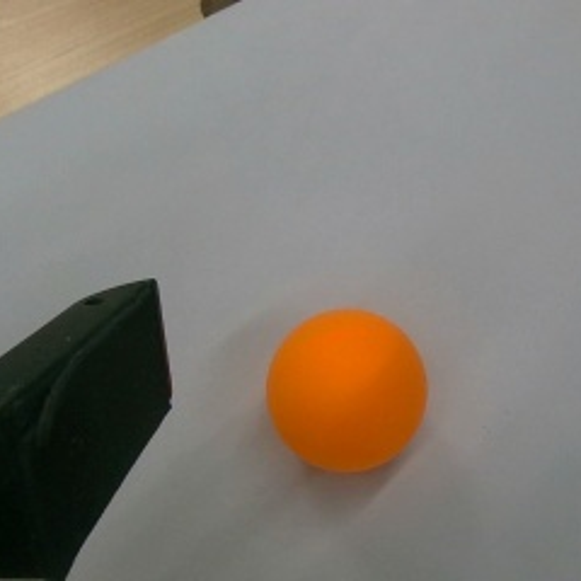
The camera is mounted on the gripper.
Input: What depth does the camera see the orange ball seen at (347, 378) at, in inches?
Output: 4.8 in
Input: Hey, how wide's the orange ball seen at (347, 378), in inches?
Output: 1.6 in
